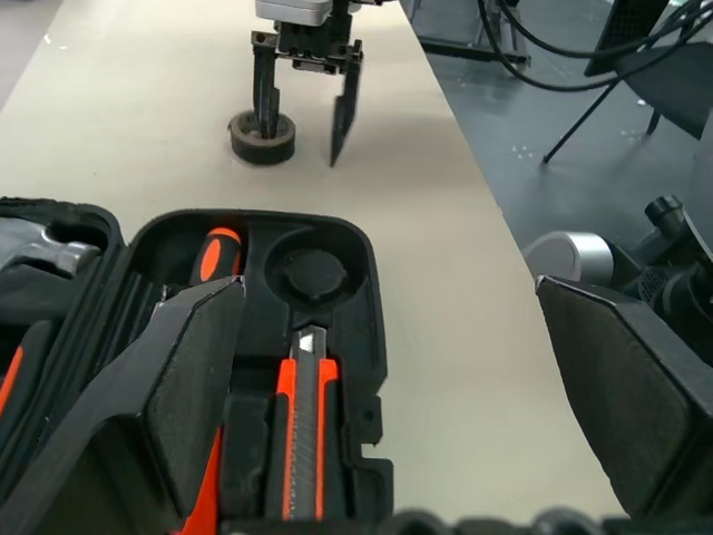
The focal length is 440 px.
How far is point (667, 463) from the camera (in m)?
0.063
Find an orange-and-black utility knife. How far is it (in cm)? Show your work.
Location: (303, 415)
Endpoints: (274, 420), (329, 425)
Span in pixels = sqrt((329 - 274)^2 + (425 - 420)^2) = 55 px
Actual span ≈ 2.5 cm
Distance = focal length * actual span / span in pixels = 440 * 2.5 / 55 = 20.0 cm
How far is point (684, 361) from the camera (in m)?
0.065
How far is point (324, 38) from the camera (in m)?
0.283
